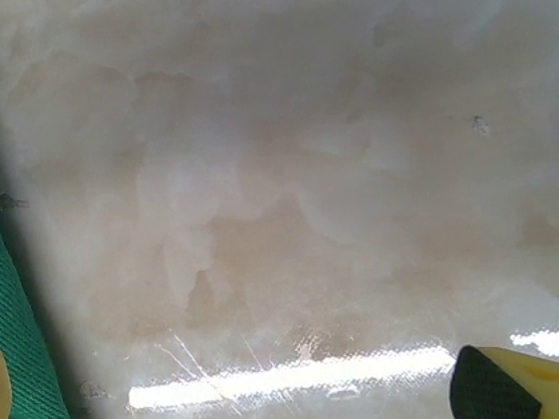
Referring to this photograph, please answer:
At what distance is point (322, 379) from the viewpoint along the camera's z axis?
0.167 meters

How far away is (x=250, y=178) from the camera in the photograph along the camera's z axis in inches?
6.23

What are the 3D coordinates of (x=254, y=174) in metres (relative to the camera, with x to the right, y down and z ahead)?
(-0.008, -0.011, 0.158)

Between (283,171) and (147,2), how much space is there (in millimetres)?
66

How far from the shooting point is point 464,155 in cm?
14.8

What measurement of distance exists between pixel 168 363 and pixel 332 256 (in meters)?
0.066

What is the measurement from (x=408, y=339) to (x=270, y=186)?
6.1cm

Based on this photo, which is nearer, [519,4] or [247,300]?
[519,4]

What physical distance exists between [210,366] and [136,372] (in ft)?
0.086

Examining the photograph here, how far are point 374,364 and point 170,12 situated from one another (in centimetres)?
12.2

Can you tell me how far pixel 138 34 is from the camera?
0.155m

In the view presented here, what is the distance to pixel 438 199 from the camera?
0.152 metres

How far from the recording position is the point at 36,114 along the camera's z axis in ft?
0.541

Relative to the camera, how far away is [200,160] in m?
0.160

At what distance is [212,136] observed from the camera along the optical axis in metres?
0.158

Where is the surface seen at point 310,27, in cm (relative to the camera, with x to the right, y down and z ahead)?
(0.9, -5.2, 14.8)

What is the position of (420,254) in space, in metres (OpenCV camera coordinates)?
(0.040, 0.012, 0.155)

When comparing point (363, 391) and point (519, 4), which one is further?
point (363, 391)

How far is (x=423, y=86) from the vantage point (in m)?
0.146

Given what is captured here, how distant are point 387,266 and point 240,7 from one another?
8.7cm
